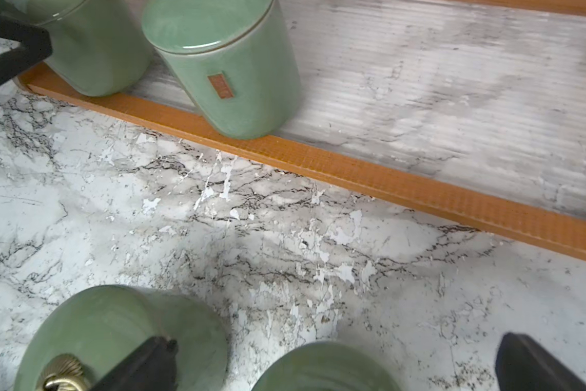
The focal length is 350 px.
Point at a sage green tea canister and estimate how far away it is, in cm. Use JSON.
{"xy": [214, 25], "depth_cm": 18.0}
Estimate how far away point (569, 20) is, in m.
0.271
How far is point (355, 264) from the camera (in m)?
0.229
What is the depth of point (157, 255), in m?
0.256
